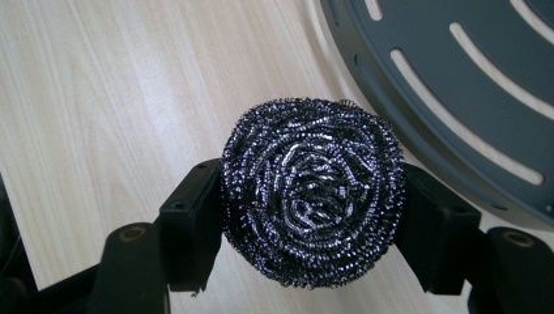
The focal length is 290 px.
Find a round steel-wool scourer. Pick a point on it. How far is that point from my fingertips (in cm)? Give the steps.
Where the fingertips would meet: at (299, 173), depth ~ 11.2 cm
Round steel-wool scourer: at (312, 161), depth ~ 7.9 cm
Forward = object depth - fingertip depth = 7.9 - 11.2 = -3.3 cm
Right of the fingertips ~ 0.1 cm
Down from the fingertips ~ -0.5 cm
Straight-line distance = sqrt(forward**2 + right**2 + down**2) = sqrt((-3.3)**2 + 0.1**2 + (-0.5)**2) = 3.3 cm
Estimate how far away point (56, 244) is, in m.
0.182
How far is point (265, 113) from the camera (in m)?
0.083
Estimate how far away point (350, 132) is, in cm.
7.9
